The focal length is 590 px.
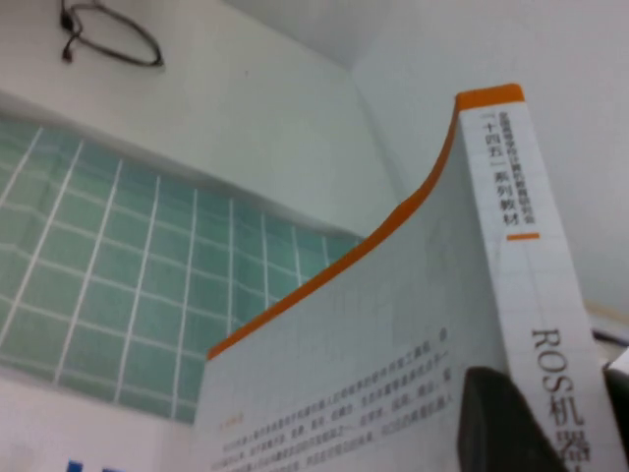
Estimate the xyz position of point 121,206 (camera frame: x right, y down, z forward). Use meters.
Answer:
(-0.163, -0.031, 0.524)

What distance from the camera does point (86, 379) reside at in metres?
0.383

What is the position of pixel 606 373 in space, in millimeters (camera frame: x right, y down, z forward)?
(54, 24, 108)

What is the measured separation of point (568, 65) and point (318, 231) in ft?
1.194

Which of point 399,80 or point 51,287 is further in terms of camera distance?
point 399,80

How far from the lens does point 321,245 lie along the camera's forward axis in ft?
2.132

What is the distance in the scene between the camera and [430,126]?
0.804 metres

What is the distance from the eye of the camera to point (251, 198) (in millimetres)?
628

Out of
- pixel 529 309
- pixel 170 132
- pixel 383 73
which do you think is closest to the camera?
pixel 529 309

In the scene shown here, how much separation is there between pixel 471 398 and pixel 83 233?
431 millimetres

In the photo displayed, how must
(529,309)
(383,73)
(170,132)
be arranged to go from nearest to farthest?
(529,309)
(170,132)
(383,73)

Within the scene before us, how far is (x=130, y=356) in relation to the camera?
417 millimetres

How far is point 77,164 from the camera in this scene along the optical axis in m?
0.534

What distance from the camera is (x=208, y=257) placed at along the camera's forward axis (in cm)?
53.8

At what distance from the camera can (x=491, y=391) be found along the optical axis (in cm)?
9.9

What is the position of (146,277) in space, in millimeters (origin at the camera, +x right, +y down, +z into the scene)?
(-129, 28, 480)

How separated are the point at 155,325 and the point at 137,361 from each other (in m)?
0.038

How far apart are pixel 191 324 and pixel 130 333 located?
0.171 ft

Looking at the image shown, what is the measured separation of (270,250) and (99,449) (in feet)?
0.977

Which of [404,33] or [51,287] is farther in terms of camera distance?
[404,33]

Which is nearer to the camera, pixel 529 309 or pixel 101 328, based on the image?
pixel 529 309

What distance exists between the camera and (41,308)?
408 millimetres

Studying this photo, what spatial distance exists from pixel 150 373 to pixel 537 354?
34.8 centimetres
